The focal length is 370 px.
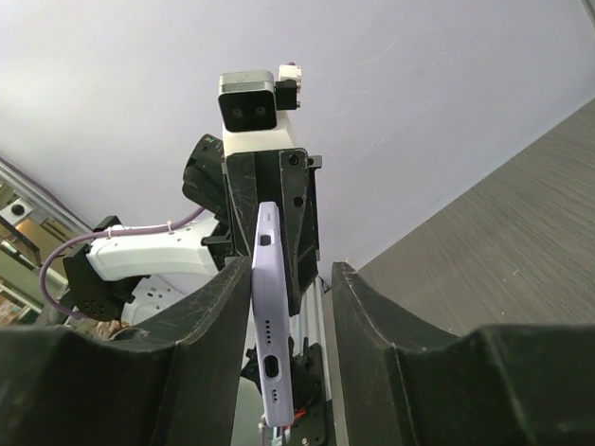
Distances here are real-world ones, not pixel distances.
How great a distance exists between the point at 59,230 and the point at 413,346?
3.052ft

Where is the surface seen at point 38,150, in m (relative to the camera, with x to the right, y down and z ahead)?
(-0.540, -0.152, 0.765)

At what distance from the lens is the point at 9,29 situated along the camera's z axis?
0.67m

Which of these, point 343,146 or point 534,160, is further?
point 343,146

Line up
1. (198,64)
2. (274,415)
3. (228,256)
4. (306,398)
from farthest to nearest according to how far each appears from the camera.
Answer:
(198,64)
(306,398)
(228,256)
(274,415)

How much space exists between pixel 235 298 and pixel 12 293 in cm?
408.2

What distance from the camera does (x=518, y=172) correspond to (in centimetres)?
64.6

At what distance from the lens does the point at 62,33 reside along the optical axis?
667 mm

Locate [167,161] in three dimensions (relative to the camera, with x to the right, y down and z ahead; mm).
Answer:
(-271, -128, 770)

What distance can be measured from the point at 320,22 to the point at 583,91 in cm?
51.2

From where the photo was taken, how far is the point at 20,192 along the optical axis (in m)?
0.79

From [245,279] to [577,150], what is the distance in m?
0.66

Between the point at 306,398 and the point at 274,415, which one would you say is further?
the point at 306,398

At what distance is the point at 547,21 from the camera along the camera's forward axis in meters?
0.65

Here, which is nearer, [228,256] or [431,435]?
[431,435]

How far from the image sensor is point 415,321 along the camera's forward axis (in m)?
0.09

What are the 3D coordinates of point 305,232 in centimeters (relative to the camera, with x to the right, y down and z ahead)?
(0.6, 0.7, 29.3)

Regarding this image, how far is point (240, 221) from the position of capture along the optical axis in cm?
26.3

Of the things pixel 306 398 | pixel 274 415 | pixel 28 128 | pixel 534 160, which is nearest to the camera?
pixel 274 415

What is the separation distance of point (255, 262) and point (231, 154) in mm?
142

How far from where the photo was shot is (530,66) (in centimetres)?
68.0

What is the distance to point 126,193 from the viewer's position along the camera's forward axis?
2.639 feet

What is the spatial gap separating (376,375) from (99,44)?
0.80m
